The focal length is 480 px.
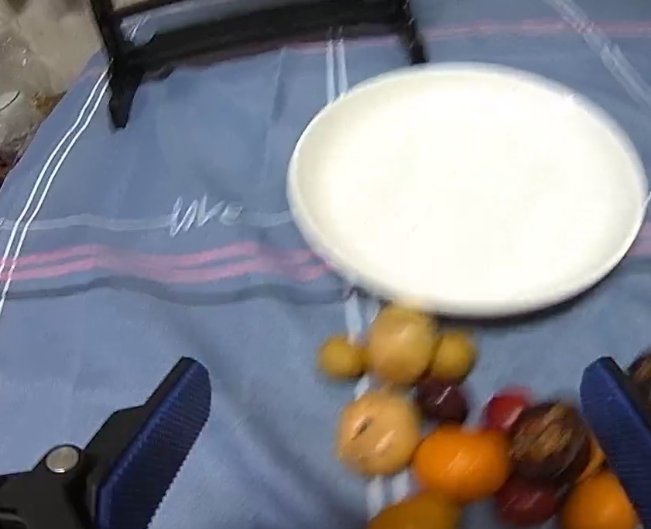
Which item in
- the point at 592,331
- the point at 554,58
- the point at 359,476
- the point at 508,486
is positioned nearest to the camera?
the point at 508,486

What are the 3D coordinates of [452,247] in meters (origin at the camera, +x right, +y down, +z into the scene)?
(0.083, -0.011, 0.304)

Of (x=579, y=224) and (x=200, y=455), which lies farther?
(x=579, y=224)

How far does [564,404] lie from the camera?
0.597 ft

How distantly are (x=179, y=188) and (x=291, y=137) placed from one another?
0.349 ft

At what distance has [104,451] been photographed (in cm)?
7.9

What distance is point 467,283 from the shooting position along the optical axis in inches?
11.20

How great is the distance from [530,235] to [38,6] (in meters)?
1.359

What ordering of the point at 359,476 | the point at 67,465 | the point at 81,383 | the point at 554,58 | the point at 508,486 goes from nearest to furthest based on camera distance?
the point at 67,465 → the point at 508,486 → the point at 359,476 → the point at 81,383 → the point at 554,58

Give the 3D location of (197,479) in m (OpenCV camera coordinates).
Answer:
(-0.073, 0.117, 0.235)

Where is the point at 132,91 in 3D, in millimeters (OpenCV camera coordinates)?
(-232, -195, 501)

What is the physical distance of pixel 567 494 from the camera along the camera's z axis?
0.599 ft

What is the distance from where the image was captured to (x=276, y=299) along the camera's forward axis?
29.9 centimetres

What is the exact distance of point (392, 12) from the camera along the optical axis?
482mm

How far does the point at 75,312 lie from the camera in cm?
31.3

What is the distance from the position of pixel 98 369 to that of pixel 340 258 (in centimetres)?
17.6

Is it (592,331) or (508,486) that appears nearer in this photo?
(508,486)

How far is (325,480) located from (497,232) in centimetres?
19.4

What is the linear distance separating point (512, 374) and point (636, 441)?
0.592 ft

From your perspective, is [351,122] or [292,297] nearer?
[292,297]

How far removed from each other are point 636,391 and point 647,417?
1.0cm

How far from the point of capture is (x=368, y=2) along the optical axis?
1.562 feet

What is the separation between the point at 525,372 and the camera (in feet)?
0.816
